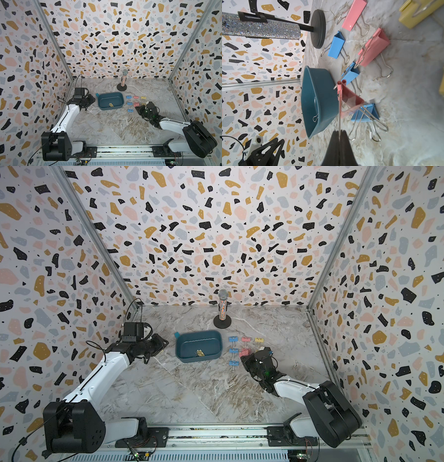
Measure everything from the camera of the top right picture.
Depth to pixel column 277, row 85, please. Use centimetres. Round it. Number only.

82

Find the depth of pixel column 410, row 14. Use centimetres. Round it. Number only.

8

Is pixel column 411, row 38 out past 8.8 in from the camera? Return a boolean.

false

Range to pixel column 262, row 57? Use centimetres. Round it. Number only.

58

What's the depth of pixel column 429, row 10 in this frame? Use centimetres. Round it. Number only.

8

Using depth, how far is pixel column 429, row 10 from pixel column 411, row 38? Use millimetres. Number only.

24

